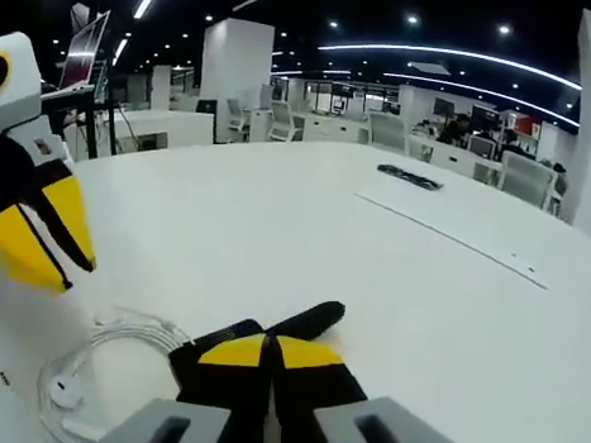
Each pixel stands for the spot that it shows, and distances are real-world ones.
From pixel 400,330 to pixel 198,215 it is 0.233 meters.
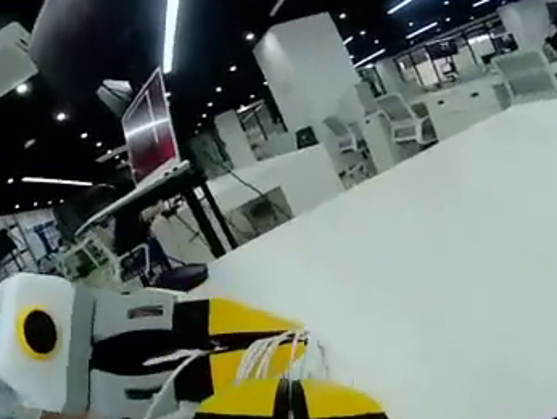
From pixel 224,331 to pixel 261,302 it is 0.241 meters.
